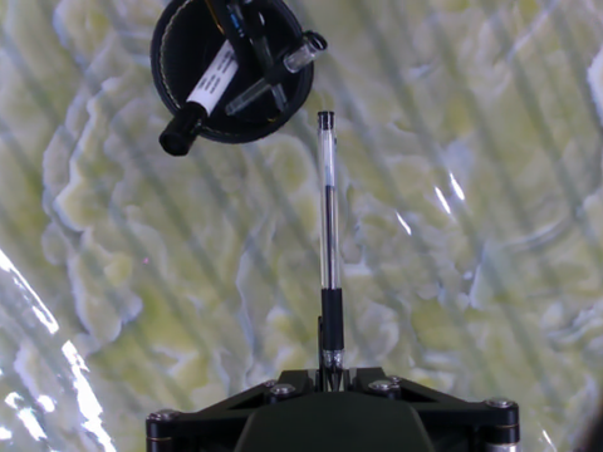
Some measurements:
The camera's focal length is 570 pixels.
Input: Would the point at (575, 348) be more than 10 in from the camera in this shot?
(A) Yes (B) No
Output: A
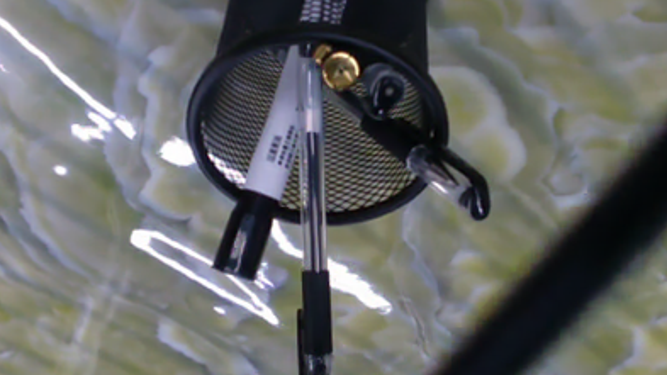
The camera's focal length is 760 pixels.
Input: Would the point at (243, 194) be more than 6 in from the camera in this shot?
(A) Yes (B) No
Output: A
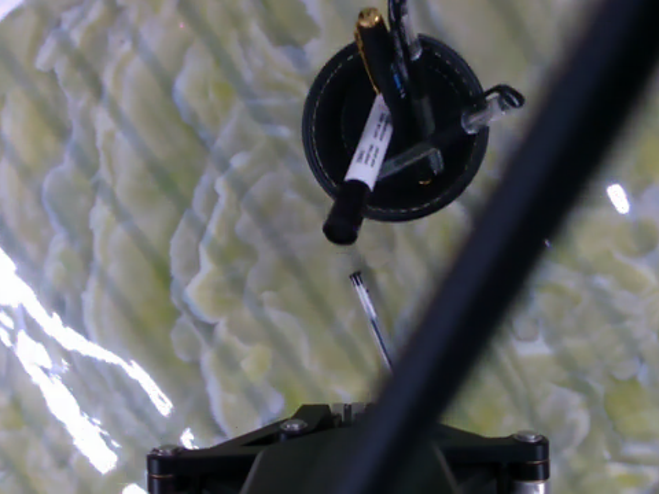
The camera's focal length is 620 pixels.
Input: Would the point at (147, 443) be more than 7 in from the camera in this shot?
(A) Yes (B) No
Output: A
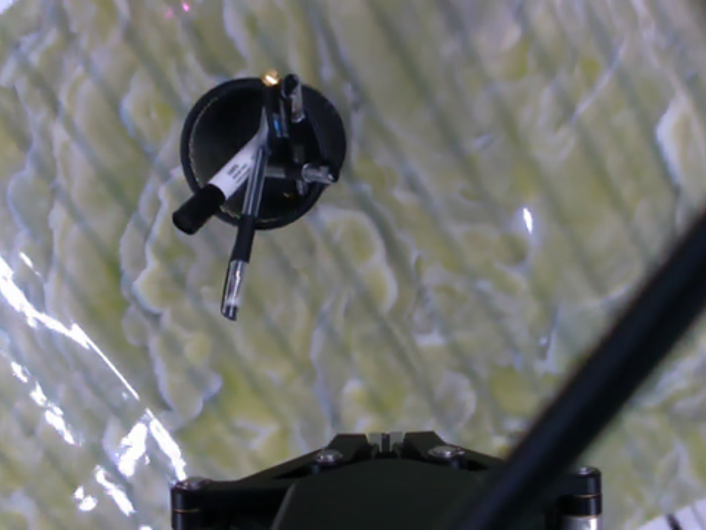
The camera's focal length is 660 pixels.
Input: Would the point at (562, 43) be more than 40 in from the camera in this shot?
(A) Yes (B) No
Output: B
